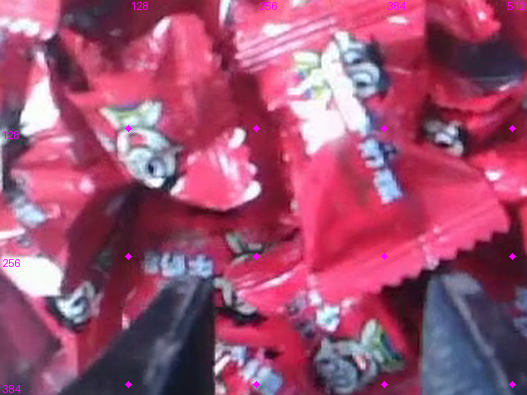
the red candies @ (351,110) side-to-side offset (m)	right 0.005
